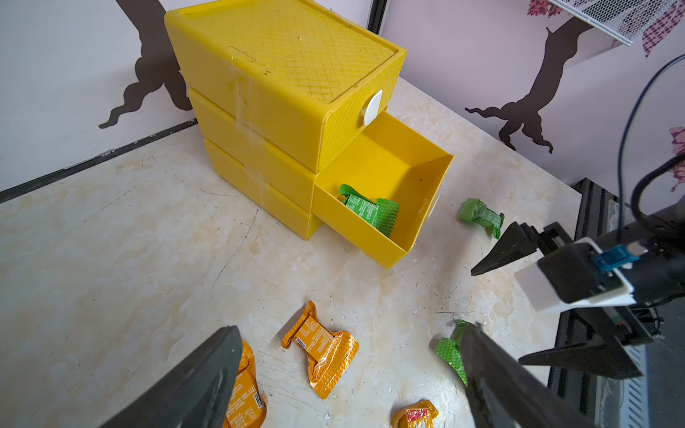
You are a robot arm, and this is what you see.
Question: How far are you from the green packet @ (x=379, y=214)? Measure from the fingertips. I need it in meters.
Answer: 0.23 m

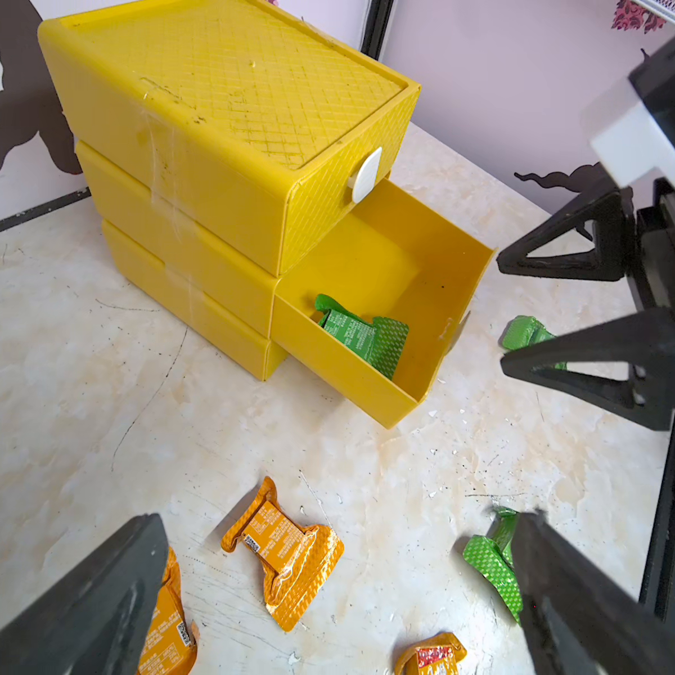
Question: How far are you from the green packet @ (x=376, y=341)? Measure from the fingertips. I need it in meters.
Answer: 0.23 m

